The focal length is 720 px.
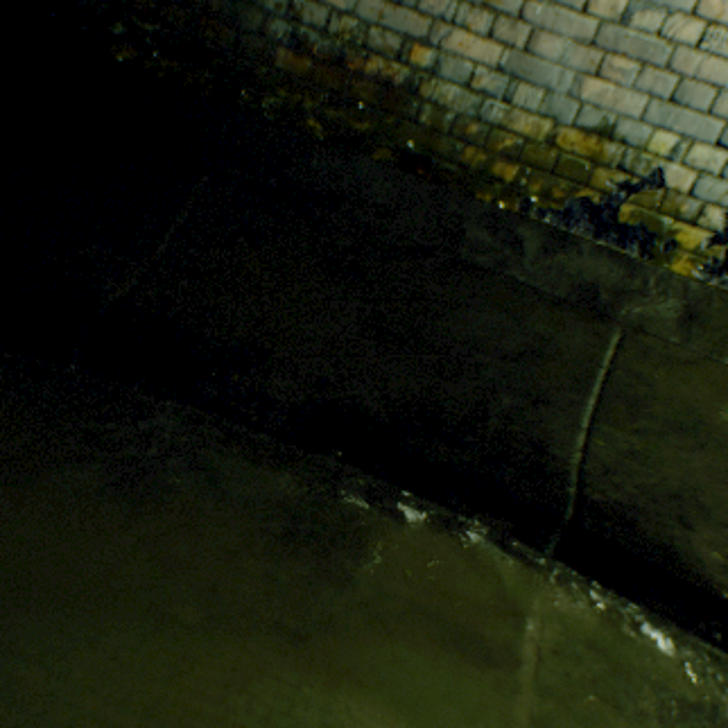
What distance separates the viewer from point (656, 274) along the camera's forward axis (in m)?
2.96

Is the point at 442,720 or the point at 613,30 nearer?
the point at 442,720

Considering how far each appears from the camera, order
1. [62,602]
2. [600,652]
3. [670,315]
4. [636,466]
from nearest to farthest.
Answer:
[62,602] → [600,652] → [636,466] → [670,315]

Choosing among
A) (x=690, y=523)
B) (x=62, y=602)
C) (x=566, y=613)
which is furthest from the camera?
(x=690, y=523)

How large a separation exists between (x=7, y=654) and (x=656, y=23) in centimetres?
303

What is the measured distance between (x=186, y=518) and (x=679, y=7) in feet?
8.76

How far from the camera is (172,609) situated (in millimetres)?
1023

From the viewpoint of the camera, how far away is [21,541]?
103 cm

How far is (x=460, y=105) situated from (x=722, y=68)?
924 mm

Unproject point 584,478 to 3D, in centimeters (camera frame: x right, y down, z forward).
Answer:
(58, 32, 200)

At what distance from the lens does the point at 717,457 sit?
7.87 ft

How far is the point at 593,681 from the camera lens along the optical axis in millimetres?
1313

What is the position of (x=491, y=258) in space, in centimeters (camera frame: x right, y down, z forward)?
(49, -41, 306)

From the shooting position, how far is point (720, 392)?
2.69 m

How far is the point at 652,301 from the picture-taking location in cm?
298

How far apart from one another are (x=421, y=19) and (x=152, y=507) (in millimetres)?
2394

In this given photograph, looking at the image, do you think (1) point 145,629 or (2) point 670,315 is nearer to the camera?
(1) point 145,629

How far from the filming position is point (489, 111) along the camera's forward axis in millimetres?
3057

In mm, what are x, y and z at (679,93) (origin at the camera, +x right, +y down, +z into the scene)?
(1141, -979, 2956)

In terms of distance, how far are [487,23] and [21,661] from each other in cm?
285

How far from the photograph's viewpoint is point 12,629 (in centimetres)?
86

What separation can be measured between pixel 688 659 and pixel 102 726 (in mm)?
1258
